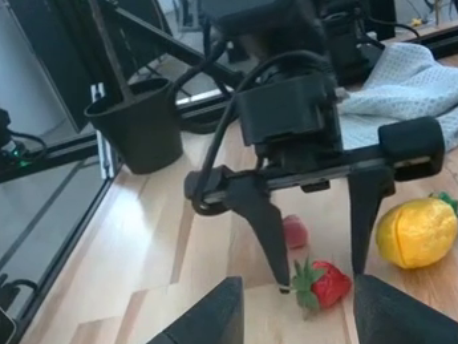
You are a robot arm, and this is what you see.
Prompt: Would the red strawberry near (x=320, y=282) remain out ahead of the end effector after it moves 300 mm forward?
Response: No

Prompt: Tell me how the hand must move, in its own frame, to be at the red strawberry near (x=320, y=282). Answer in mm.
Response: Right 31 mm / down 89 mm / forward 165 mm

